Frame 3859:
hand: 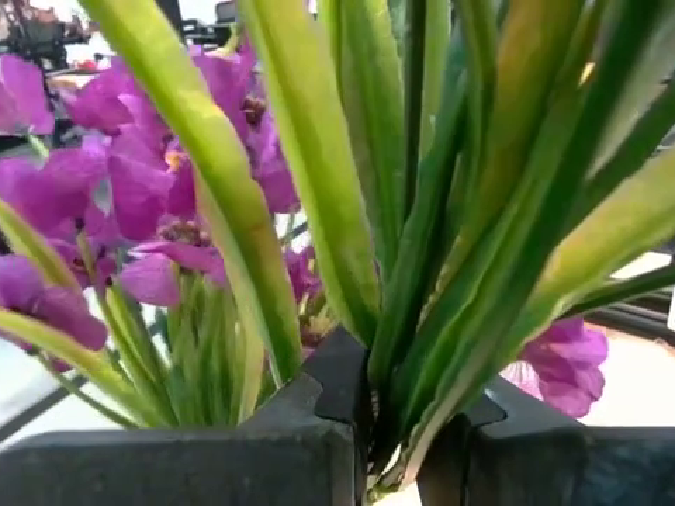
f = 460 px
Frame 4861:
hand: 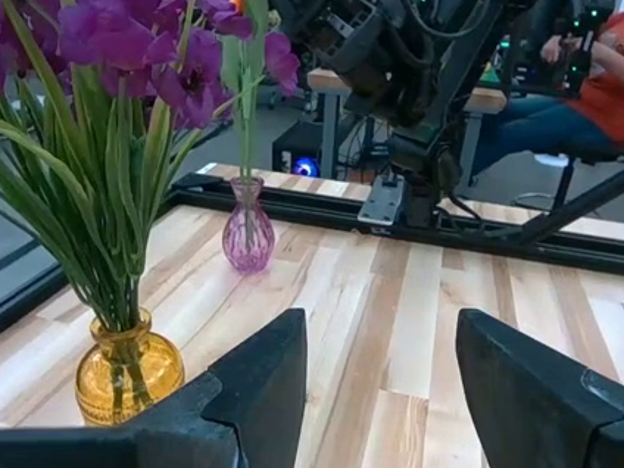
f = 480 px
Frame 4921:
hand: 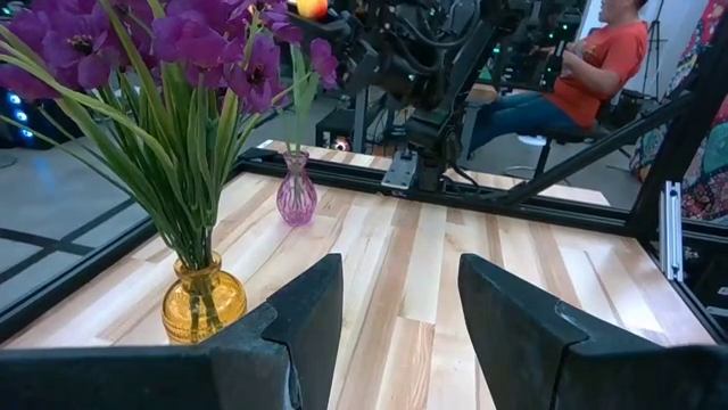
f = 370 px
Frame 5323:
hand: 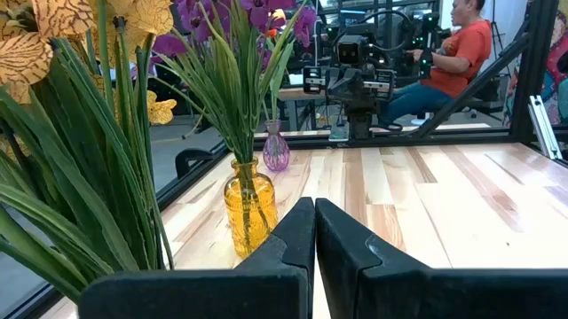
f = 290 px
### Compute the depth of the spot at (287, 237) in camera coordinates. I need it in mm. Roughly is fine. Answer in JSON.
{"answer_mm": 73}

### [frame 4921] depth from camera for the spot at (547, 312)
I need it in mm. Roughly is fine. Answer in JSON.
{"answer_mm": 69}

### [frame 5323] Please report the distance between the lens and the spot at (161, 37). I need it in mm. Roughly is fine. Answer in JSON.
{"answer_mm": 261}

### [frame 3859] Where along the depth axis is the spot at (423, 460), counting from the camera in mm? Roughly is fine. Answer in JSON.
{"answer_mm": 76}

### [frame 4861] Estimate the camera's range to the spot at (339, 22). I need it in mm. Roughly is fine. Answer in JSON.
{"answer_mm": 423}

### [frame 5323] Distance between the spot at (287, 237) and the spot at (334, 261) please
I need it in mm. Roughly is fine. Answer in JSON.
{"answer_mm": 16}

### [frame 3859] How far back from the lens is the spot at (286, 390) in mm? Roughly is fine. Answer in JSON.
{"answer_mm": 68}

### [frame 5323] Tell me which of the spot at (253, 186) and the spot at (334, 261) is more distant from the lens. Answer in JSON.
{"answer": "spot at (253, 186)"}

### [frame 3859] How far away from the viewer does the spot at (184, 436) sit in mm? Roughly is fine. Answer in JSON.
{"answer_mm": 36}

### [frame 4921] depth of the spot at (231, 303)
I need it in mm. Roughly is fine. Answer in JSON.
{"answer_mm": 299}

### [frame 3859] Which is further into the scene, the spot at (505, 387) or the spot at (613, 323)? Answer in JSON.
{"answer": "spot at (613, 323)"}

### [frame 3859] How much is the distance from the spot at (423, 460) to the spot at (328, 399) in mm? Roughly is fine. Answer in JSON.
{"answer_mm": 24}

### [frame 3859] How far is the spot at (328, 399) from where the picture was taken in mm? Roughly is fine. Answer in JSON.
{"answer_mm": 65}

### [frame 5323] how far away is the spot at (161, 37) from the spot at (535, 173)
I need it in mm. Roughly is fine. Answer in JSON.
{"answer_mm": 640}

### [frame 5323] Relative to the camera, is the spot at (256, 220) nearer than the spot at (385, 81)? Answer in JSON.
{"answer": true}

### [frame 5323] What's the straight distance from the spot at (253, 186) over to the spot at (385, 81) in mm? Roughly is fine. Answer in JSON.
{"answer_mm": 358}

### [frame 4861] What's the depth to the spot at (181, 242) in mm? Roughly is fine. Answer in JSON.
{"answer_mm": 647}

